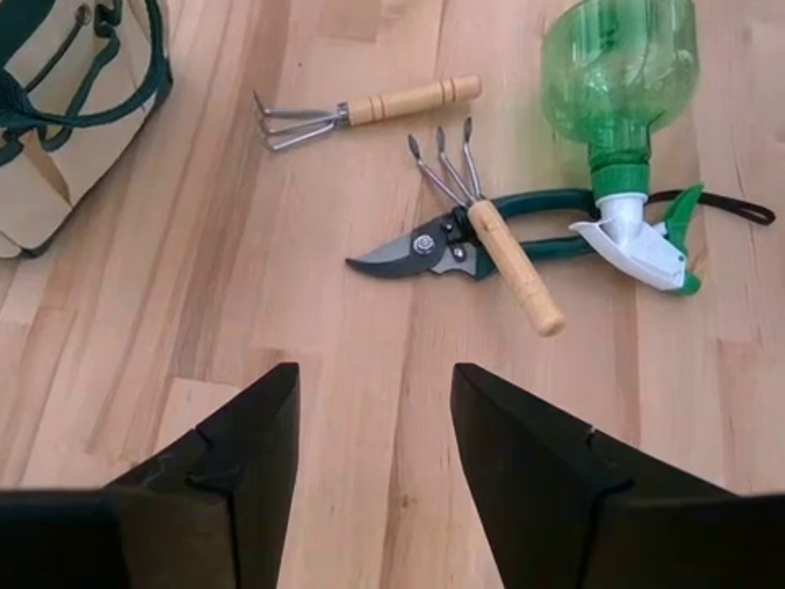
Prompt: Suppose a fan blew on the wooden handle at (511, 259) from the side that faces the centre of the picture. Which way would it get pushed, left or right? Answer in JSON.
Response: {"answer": "right"}

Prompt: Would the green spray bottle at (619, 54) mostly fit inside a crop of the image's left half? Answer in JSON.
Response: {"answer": "no"}

